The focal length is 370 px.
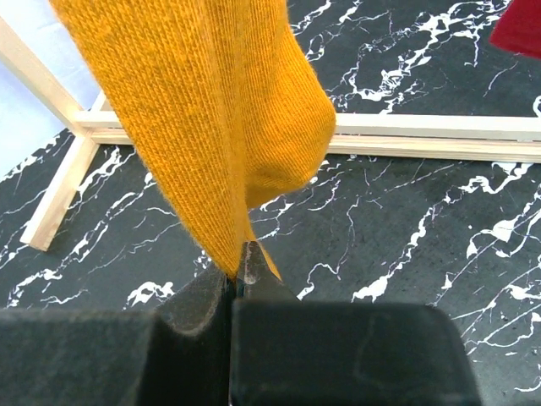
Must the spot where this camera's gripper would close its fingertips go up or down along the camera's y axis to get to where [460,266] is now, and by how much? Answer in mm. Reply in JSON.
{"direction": "down", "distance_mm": 29}

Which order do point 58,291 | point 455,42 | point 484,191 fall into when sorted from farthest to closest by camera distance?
point 455,42 → point 58,291 → point 484,191

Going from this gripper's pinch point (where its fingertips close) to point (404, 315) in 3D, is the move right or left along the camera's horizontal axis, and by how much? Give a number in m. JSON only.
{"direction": "right", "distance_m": 0.025}

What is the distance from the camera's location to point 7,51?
29.5 centimetres

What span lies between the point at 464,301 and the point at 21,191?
17.80 inches

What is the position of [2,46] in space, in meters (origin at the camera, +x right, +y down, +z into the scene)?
(-0.220, -0.128, 0.291)

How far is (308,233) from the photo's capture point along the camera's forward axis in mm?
315

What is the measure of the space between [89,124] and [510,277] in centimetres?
40.5

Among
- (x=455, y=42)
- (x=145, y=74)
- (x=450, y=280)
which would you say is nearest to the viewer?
(x=145, y=74)

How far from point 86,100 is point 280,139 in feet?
1.36

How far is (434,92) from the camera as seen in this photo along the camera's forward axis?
359 millimetres

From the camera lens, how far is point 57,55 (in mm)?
409

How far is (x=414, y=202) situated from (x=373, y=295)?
88 millimetres

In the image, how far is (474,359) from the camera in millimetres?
250

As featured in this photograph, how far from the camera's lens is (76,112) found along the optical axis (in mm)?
373

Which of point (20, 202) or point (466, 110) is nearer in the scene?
point (466, 110)

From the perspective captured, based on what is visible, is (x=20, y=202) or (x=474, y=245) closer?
(x=474, y=245)

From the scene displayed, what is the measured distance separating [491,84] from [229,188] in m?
0.36

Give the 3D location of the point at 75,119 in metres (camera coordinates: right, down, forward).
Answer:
(-0.203, -0.087, 0.374)

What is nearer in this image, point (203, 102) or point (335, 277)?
point (203, 102)

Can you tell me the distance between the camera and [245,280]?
0.10 metres

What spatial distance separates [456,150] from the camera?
0.31 meters

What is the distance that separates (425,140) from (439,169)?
29 mm

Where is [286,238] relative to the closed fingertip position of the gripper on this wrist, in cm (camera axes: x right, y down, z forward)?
(2.6, 1.1, 16.8)

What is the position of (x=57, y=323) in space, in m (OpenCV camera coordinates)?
(-0.019, 0.011, 0.031)

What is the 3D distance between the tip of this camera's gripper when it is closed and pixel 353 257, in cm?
17.1

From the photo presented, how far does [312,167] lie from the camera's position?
15.0cm
